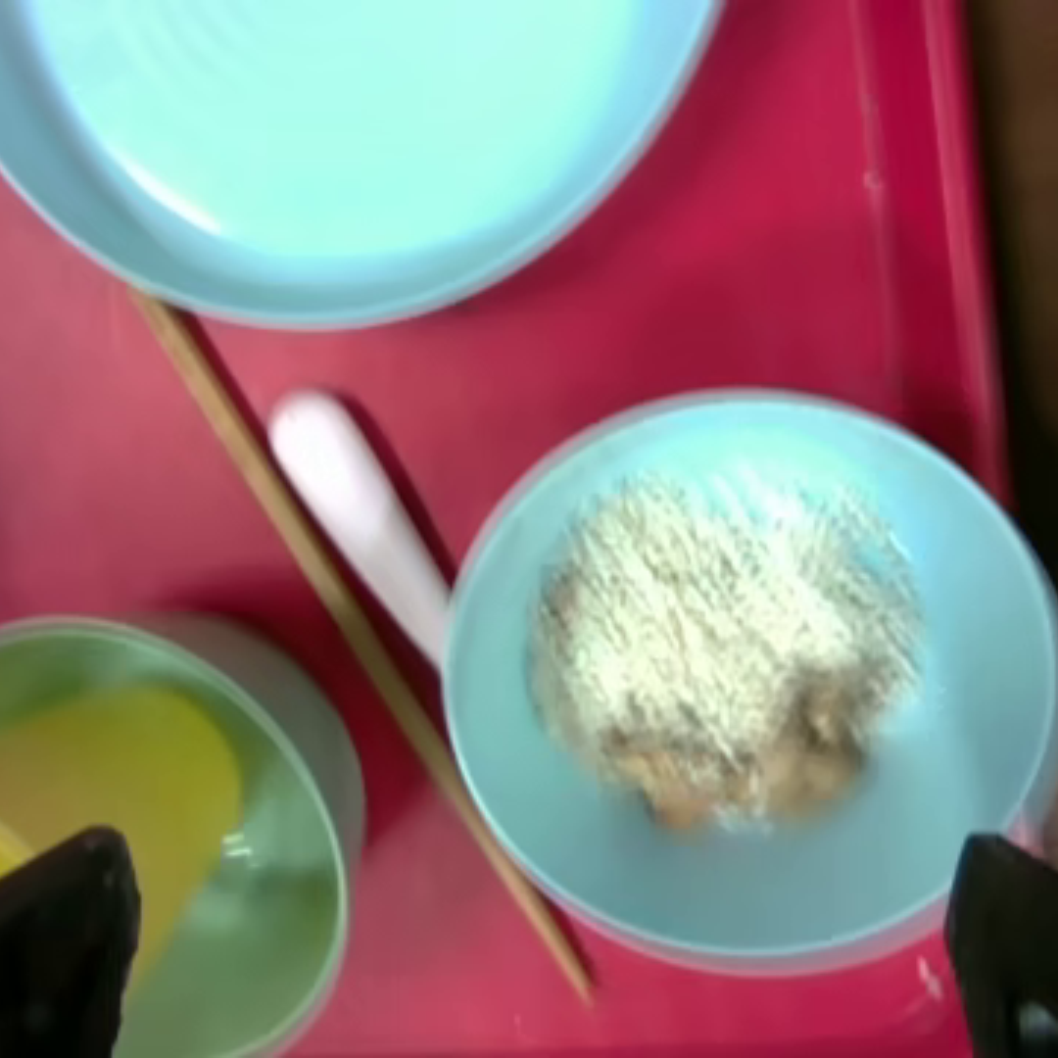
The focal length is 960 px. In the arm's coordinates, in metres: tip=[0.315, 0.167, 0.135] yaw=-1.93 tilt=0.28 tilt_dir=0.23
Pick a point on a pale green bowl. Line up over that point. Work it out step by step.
Pale green bowl: pixel (233, 994)
Spot straight below the gripper: (630, 578)
Offset right in the image: about -0.103 m
Offset up in the image: about -0.117 m
Image right, in the arm's axes = (cos(yaw), sin(yaw)) = (cos(-1.93), sin(-1.93)) = (-0.352, -0.936)
Image up, in the arm's axes = (-sin(yaw), cos(yaw)) = (0.936, -0.352)
Move = offset right * image right + offset up * image up = -0.103 * (-0.352, -0.936) + (-0.117) * (0.936, -0.352) = (-0.073, 0.138) m
Goal = tip + move = (0.315, 0.167) + (-0.073, 0.138) = (0.242, 0.305) m
Distance to move = sqrt((-0.073)^2 + 0.138^2) = 0.156 m
Already lined up (within 0.02 m)? 0.156 >= 0.02, so no
